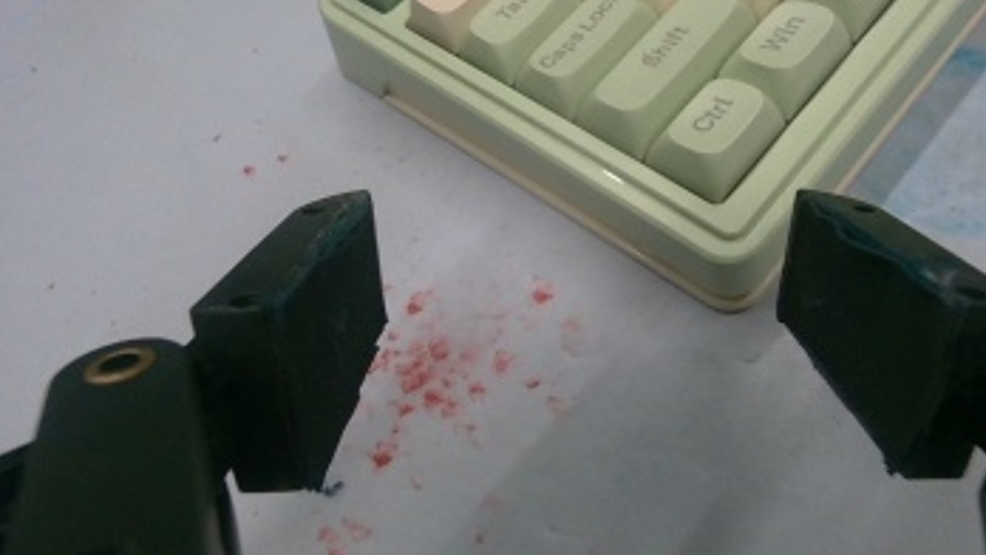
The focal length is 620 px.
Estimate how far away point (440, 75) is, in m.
0.15
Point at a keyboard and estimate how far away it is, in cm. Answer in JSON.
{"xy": [675, 75], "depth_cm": 12.3}
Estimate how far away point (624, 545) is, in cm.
11.4
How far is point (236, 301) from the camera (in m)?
0.07
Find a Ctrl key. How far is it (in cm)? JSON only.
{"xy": [726, 126], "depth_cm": 11.5}
